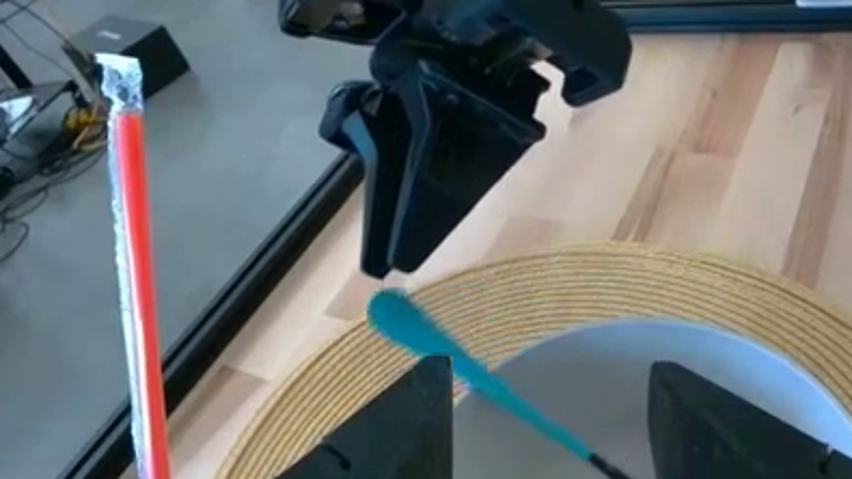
- Can you say whether the red straw near column 134, row 283 must move left to come in line with the gripper, which is not moving? Answer in JSON.
- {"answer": false}
- Judging by the image, which way, down or up, should the red straw near column 134, row 283 go to reach the utensil near column 499, row 398? Answer in JSON.
- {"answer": "down"}
- State whether the utensil near column 499, row 398 lies to the right or left of the red straw near column 134, row 283 as seen in the image. Answer in JSON.
- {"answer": "right"}
- With respect to the red straw near column 134, row 283, where is the utensil near column 499, row 398 in depth from the camera: closer or farther? Answer in JSON.
- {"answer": "farther"}
